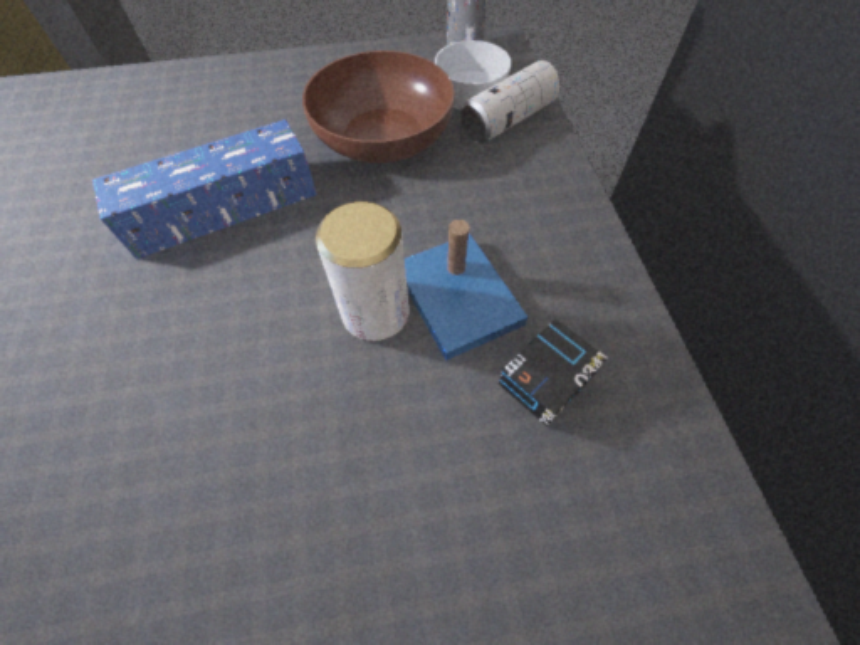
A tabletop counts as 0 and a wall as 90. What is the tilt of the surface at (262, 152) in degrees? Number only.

0

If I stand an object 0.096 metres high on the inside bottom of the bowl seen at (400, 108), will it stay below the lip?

no

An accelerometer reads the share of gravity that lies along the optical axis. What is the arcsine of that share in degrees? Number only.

59

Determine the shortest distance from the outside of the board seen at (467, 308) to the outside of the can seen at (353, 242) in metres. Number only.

0.006

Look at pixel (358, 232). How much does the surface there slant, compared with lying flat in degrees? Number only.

0

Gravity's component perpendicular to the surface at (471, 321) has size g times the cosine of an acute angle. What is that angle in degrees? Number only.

0

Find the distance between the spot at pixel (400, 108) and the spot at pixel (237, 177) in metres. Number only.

0.254

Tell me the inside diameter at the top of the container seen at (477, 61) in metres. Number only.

0.097

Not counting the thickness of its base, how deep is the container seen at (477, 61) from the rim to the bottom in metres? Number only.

0.039

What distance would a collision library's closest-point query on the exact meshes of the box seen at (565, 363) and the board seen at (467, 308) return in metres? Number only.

0.022

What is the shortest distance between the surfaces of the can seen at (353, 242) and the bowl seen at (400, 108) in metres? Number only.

0.151

